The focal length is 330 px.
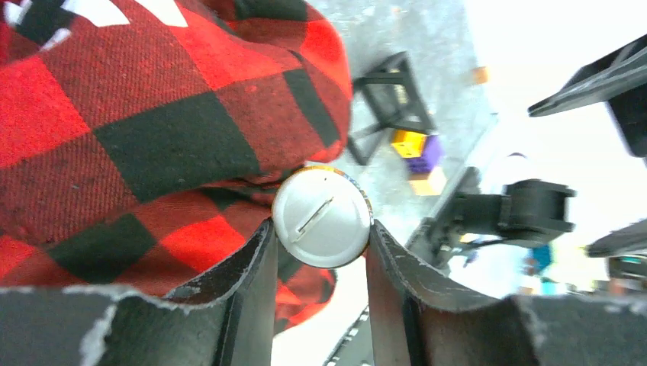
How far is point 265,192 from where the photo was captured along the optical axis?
21.2 centimetres

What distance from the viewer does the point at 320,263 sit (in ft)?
0.422

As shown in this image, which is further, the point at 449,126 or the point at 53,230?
the point at 449,126

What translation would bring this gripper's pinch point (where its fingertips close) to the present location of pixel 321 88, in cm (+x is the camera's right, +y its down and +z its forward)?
(-0.2, -6.6, 1.4)

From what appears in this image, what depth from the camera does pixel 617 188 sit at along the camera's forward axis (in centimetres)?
65.1

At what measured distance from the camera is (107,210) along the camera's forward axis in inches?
3.55

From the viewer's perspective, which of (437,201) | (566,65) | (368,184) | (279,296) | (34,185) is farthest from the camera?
(566,65)

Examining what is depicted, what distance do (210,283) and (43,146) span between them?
5.6cm

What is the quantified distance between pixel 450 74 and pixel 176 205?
49.8cm

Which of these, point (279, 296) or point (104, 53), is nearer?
point (104, 53)

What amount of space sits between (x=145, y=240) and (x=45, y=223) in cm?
9.4

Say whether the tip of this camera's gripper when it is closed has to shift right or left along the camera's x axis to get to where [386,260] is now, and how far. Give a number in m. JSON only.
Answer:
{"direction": "right", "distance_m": 0.018}

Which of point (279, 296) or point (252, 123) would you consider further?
point (279, 296)

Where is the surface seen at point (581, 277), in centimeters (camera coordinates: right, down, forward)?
(67.6, 25.0, 87.4)

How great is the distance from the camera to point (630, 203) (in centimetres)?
65.6

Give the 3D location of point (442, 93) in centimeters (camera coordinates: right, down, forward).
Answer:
(17.8, -14.3, 51.7)

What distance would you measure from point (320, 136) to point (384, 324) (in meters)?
0.086

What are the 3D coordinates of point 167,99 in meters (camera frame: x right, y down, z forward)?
(-0.048, -0.025, 0.098)

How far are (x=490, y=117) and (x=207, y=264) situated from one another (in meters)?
0.650

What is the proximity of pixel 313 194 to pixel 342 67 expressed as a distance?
0.089 m

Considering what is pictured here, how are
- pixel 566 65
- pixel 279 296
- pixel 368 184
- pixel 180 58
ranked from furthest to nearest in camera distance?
pixel 566 65 → pixel 368 184 → pixel 279 296 → pixel 180 58

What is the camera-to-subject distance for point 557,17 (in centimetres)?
55.6

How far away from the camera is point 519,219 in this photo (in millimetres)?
422

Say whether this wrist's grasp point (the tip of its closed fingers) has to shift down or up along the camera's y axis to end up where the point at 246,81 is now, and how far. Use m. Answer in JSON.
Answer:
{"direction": "up", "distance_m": 0.057}

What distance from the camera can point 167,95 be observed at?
9.9 centimetres

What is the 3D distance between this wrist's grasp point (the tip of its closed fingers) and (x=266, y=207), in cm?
7.5

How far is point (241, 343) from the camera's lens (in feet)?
0.220
